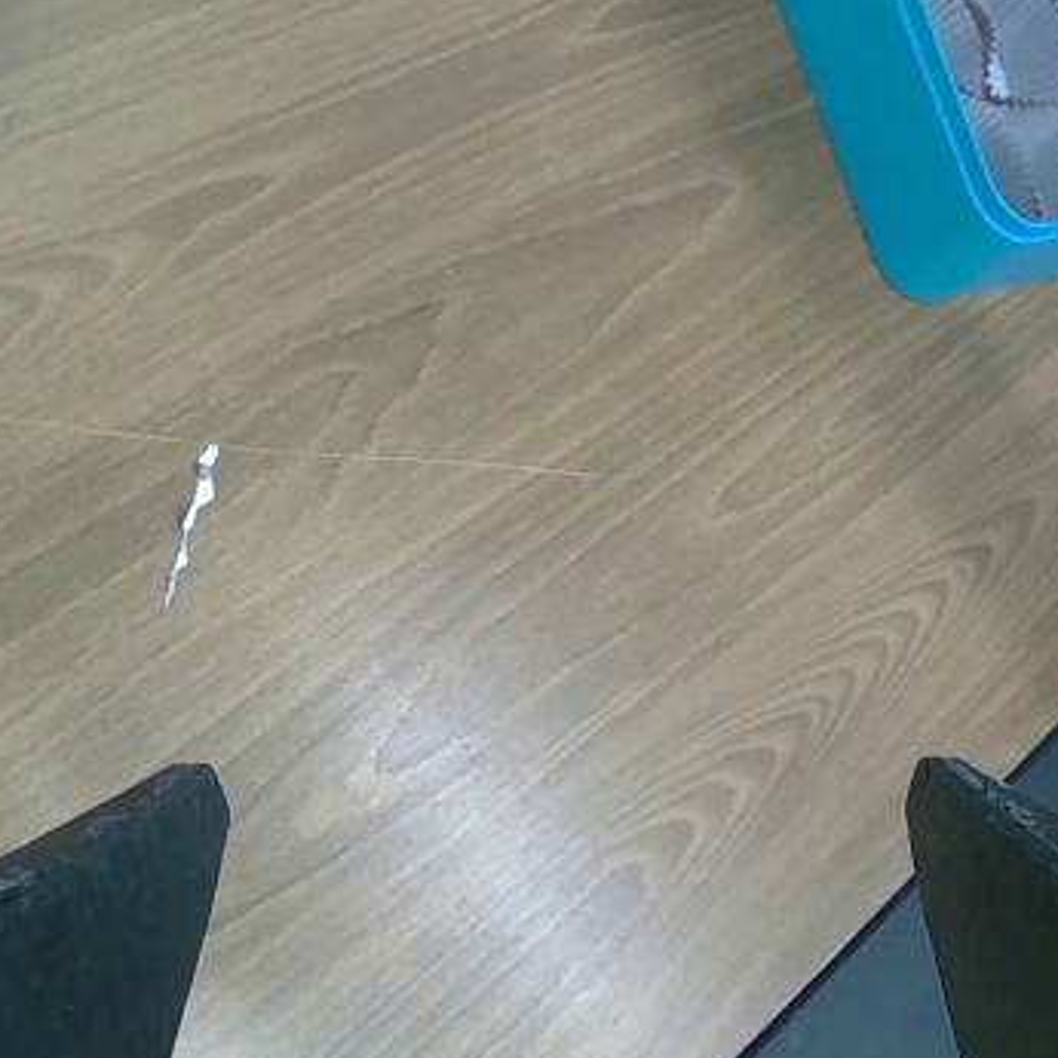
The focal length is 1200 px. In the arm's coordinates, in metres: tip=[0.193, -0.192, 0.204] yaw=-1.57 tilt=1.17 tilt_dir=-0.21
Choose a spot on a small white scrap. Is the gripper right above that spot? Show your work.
Small white scrap: pixel (207, 461)
Spot straight below the gripper: (247, 871)
Offset right in the picture ≈ -0.018 m
Offset up in the picture ≈ 0.114 m
Picture right, in the arm's axes = (cos(yaw), sin(yaw)) = (cos(-1.57), sin(-1.57)) = (0.001, -1.000)
Picture up, in the arm's axes = (-sin(yaw), cos(yaw)) = (1.000, 0.001)
Move = offset right × picture right + offset up × picture up = -0.018 × (0.001, -1.000) + 0.114 × (1.000, 0.001) = (0.114, 0.018) m
New position = tip + move = (0.193, -0.192) + (0.114, 0.018) = (0.307, -0.174) m
Length of the move = √(0.114² + 0.018²) = 0.115 m
Lined up (within 0.02 m)? 0.115 ≥ 0.02, so no
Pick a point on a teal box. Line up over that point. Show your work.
Teal box: pixel (943, 231)
Spot straight below the gripper: (247, 871)
Offset right in the picture ≈ 0.235 m
Offset up in the picture ≈ 0.236 m
Picture right, in the arm's axes = (cos(yaw), sin(yaw)) = (cos(-1.57), sin(-1.57)) = (0.001, -1.000)
Picture up, in the arm's axes = (-sin(yaw), cos(yaw)) = (1.000, 0.001)
Move = offset right × picture right + offset up × picture up = 0.235 × (0.001, -1.000) + 0.236 × (1.000, 0.001) = (0.236, -0.235) m
New position = tip + move = (0.193, -0.192) + (0.236, -0.235) = (0.429, -0.427) m
Length of the move = √(0.236² + (-0.235)²) = 0.333 m
Lined up before the move (within 0.02 m)? 0.333 ≥ 0.02, so no
